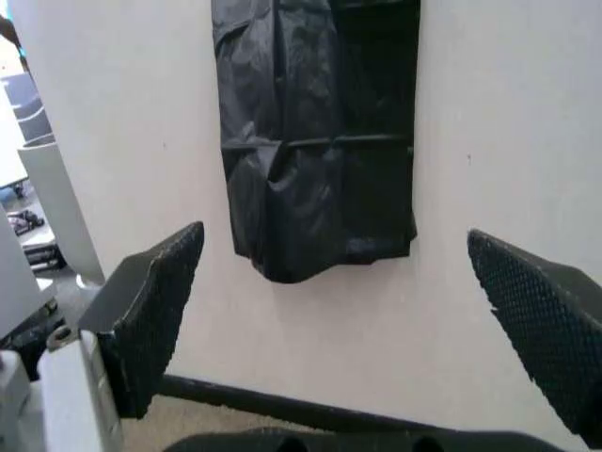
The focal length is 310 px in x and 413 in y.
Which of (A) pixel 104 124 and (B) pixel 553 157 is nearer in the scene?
(B) pixel 553 157

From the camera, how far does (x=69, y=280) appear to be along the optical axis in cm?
140.1

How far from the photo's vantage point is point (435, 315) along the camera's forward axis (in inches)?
19.86

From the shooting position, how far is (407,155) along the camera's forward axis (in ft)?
1.35

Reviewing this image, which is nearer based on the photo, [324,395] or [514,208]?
[514,208]

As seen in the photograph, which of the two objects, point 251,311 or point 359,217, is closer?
point 359,217

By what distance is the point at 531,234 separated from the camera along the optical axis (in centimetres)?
41.7

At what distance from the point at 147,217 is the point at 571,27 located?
0.70m

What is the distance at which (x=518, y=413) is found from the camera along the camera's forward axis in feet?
1.70

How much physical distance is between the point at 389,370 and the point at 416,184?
28.1 cm

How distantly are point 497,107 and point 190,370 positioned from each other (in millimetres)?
751

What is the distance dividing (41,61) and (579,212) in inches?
35.74

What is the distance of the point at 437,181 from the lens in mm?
433

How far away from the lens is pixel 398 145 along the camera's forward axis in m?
0.41

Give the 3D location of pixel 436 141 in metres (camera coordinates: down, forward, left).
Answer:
(-0.086, 0.417, -0.186)

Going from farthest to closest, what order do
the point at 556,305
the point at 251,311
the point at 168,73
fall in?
the point at 251,311
the point at 168,73
the point at 556,305

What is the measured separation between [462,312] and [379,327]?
13.6cm

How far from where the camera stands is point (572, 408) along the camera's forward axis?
0.08m

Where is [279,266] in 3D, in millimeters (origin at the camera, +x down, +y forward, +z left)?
(40, 415, 28)

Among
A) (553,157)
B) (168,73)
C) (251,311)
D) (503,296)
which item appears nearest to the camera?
(503,296)

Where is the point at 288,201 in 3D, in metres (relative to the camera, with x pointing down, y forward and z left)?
(-0.024, 0.394, 0.015)

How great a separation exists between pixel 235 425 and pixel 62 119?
622mm

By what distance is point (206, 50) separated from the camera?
474mm
